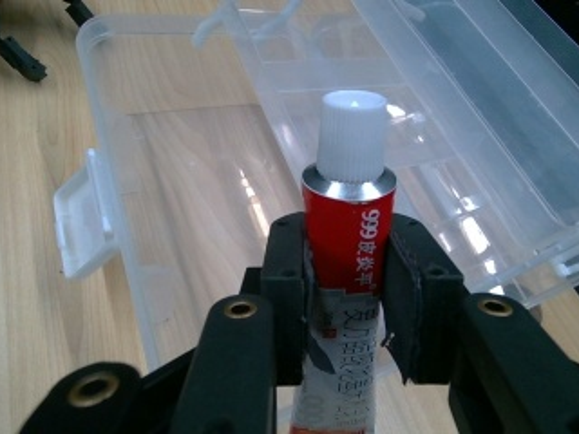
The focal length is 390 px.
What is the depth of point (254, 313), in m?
0.069
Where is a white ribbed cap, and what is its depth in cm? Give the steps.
Pixel: (350, 134)
Edges: (348, 182), (357, 90)
Size in the image = √((357 − 348)² + (182 − 90)²) = 92 px
Real size ≈ 2.0 cm
Distance from the camera = focal length × real size / size in the image = 390 × 2.0 / 92 = 8.5 cm
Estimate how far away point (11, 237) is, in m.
0.301
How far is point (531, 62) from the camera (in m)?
0.283
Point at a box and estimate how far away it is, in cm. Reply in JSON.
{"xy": [199, 163], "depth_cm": 38.3}
